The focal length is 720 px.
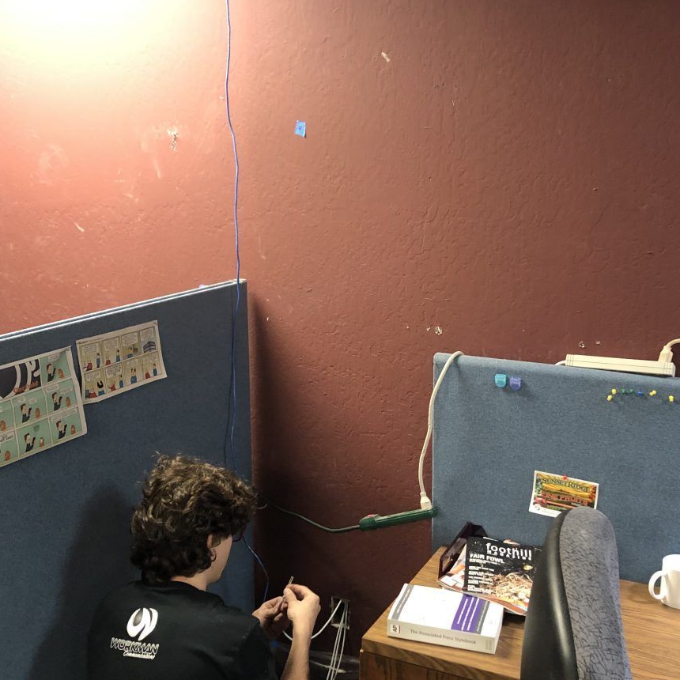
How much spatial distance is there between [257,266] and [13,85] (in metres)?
0.96

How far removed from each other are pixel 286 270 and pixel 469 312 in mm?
497

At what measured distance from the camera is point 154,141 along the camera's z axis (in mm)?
1983

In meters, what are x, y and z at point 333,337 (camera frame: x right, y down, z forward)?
(-0.02, -0.01, 1.85)

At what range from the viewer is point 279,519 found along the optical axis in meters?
2.06

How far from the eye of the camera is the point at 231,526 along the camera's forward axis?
1.40m

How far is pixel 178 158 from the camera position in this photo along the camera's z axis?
196 centimetres

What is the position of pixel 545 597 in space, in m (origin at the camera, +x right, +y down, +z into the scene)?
(0.21, 0.26, 0.73)

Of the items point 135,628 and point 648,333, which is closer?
point 135,628

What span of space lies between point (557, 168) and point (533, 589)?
101 centimetres

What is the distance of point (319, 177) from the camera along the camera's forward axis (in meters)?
1.79

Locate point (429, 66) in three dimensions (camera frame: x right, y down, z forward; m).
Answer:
(0.20, -0.61, 1.62)

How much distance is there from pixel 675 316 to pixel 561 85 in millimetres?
539

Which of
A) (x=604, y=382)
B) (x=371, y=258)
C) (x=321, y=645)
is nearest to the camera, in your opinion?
(x=604, y=382)

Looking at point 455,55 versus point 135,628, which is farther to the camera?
point 455,55

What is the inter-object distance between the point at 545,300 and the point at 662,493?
472 mm

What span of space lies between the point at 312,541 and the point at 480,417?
690mm

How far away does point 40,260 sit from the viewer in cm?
223

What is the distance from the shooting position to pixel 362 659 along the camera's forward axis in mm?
1335

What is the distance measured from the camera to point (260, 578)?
83.8 inches

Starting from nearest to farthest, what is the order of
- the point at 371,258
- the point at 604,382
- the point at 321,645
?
1. the point at 604,382
2. the point at 371,258
3. the point at 321,645

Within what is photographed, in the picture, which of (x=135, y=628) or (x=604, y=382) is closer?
(x=135, y=628)

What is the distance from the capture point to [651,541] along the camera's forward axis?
4.87ft
